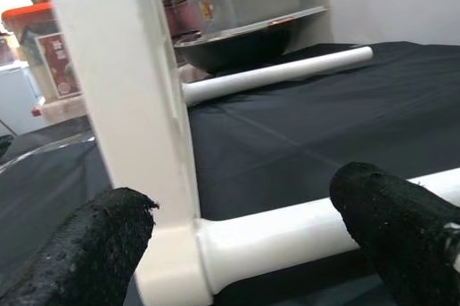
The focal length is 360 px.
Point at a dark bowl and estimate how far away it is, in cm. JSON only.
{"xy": [216, 54], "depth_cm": 92.6}
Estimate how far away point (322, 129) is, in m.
0.43
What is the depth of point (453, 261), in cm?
6.0
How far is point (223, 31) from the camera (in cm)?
90.6
